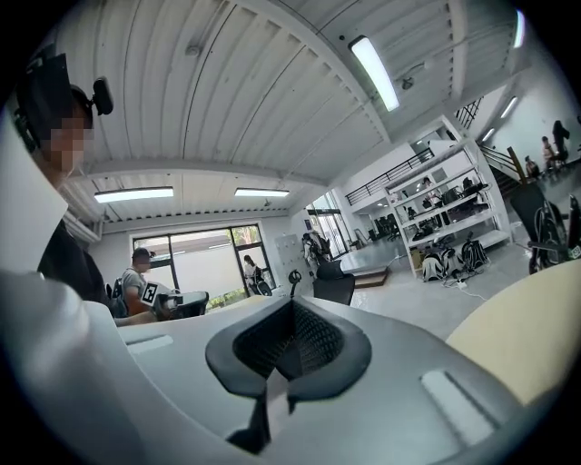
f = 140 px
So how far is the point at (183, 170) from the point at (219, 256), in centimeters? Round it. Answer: ~258 cm
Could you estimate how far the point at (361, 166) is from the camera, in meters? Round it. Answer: ~3.05 m
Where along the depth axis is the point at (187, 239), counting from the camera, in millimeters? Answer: ~3058 mm
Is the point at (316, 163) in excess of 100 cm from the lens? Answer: yes
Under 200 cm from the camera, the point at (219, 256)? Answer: no
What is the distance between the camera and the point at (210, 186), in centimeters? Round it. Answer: ~235 cm
